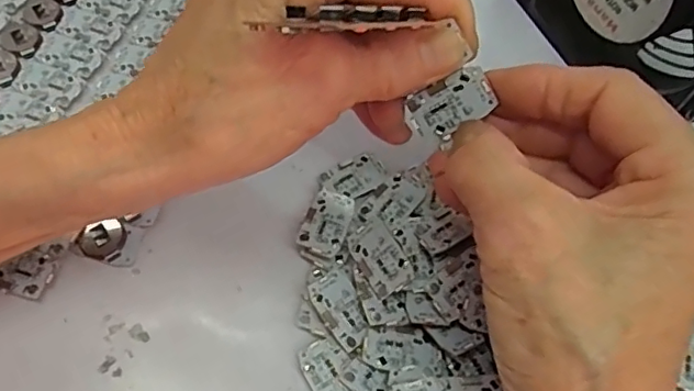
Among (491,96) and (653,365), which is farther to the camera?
(491,96)

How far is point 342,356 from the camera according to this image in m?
0.23

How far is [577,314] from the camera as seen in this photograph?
0.496 feet

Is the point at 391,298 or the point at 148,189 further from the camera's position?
the point at 391,298

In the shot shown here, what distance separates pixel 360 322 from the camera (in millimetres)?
233

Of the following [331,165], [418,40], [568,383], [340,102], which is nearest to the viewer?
[568,383]

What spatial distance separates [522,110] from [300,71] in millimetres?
78

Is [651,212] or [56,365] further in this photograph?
[56,365]

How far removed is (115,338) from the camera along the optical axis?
233 millimetres

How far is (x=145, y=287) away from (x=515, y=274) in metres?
0.15

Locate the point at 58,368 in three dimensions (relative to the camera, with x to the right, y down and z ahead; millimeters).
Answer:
(-106, 64, 226)

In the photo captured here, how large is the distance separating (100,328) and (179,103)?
11.0 cm

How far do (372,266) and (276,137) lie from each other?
0.08 m

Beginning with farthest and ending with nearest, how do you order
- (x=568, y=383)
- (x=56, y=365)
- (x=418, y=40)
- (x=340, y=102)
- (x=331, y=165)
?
(x=331, y=165) > (x=56, y=365) > (x=418, y=40) > (x=340, y=102) > (x=568, y=383)

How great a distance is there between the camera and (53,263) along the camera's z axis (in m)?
0.24

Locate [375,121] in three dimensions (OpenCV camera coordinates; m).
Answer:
(0.010, -0.027, 0.223)

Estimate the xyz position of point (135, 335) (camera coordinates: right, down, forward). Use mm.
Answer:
(-80, 53, 234)

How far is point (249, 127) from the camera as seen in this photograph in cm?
17.0

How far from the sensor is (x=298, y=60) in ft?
0.54

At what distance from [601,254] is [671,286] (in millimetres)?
18

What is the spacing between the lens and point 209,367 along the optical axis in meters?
0.23

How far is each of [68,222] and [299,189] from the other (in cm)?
9.8

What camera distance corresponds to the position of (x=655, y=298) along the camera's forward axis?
153mm
